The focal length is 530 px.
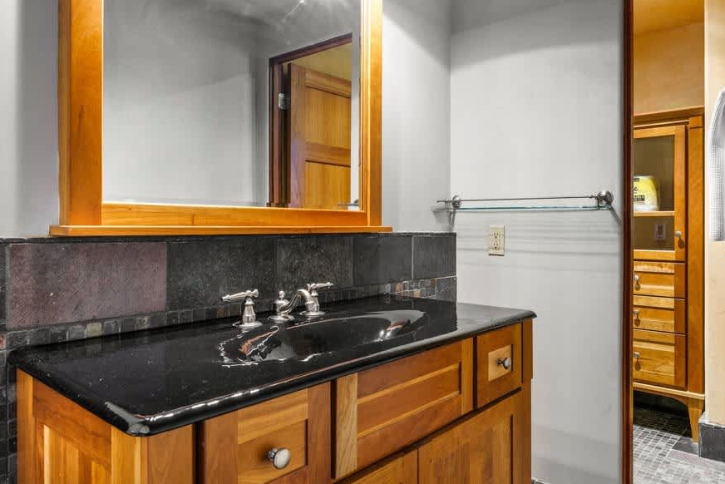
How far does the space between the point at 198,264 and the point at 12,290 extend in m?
0.37

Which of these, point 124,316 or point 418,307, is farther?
point 418,307

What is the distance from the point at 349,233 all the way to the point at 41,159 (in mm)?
803

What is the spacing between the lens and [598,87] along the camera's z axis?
165 cm

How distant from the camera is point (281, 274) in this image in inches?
58.4

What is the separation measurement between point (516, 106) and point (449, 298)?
749 mm

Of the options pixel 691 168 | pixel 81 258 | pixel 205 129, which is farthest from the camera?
pixel 691 168

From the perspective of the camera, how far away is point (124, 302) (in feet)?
3.93

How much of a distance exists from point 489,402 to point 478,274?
2.47 ft

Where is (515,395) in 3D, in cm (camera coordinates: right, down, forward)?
(41, 41, 139)

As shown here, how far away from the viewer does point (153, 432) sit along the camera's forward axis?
2.30 ft

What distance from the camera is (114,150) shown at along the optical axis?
1177 mm

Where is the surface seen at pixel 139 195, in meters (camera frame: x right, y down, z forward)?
(-0.49, -0.10, 1.22)

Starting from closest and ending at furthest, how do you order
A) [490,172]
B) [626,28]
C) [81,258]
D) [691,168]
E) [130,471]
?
[130,471]
[81,258]
[626,28]
[490,172]
[691,168]

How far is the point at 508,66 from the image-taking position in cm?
187

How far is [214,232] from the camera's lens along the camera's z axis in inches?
50.9

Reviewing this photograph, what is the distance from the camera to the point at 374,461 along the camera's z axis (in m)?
1.01

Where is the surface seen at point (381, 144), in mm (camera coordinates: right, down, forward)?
(66, -325, 1756)

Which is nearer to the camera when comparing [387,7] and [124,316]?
[124,316]

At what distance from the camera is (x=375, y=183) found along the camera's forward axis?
172 cm

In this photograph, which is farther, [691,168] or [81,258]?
[691,168]

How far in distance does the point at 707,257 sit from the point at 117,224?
2373 mm

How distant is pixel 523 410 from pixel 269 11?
129 centimetres
